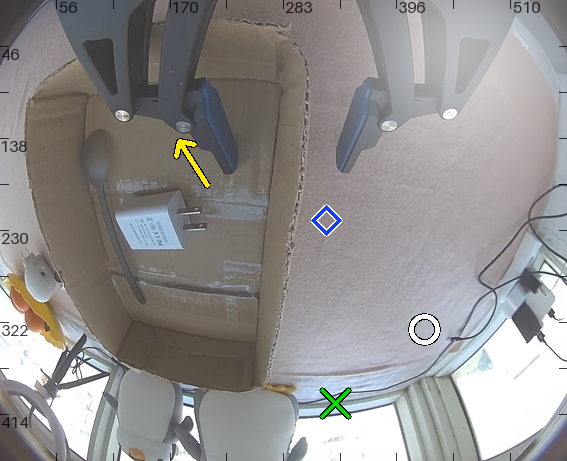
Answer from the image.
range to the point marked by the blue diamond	15.1 cm
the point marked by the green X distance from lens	35.2 cm
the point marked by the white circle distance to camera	23.5 cm
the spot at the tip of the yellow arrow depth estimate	11.5 cm
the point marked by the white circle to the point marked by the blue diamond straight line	23.6 cm
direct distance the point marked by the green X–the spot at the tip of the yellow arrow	53.2 cm
